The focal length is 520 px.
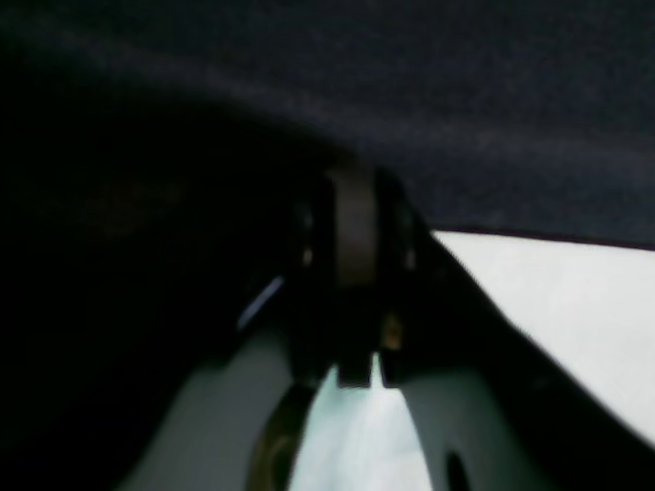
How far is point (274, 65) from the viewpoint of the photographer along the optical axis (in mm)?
108

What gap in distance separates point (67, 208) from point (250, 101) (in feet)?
0.141

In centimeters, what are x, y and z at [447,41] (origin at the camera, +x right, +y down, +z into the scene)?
(2.7, -4.6, 11.4)

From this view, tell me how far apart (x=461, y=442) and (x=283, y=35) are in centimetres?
8.4

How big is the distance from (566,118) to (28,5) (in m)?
0.119

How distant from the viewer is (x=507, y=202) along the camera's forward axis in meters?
0.127

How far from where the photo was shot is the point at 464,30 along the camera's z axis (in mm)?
114

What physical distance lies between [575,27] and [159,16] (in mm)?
94

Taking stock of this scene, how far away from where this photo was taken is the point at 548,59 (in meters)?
0.120

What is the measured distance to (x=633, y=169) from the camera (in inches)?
5.18

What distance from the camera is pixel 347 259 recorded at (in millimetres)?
96

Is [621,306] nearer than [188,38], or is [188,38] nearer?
[188,38]

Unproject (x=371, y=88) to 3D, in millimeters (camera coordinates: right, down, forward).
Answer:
(10, -35, 113)

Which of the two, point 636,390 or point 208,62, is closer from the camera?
point 208,62

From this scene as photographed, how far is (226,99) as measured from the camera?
10.7 centimetres

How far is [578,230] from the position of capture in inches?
5.22

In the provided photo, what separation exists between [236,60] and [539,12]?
0.070 m

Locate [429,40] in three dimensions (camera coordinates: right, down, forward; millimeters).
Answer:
(23, -46, 113)

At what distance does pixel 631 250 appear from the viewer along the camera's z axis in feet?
0.451

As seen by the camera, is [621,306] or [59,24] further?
[621,306]
